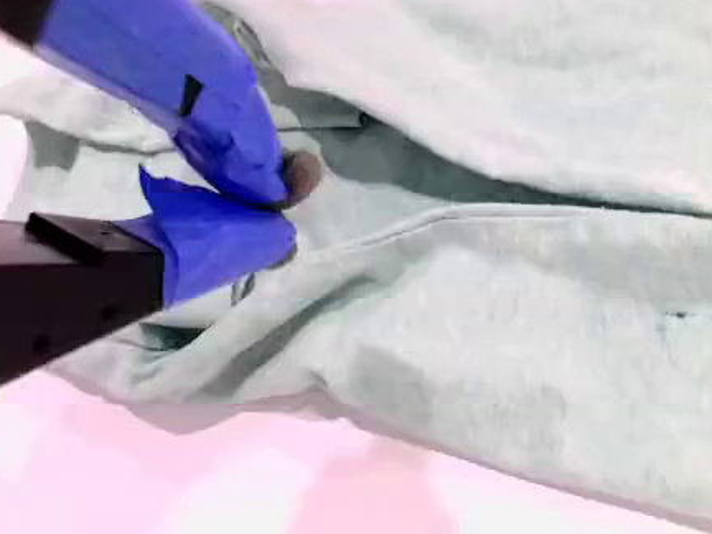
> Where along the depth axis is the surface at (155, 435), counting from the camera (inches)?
approx. 8.0 inches
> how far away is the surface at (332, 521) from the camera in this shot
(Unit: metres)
approx. 0.166 metres
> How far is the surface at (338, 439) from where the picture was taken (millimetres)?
approx. 173 millimetres
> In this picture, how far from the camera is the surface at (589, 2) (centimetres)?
approx. 16.0 centimetres
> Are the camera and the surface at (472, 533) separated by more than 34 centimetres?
no
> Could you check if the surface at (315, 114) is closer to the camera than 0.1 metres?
no
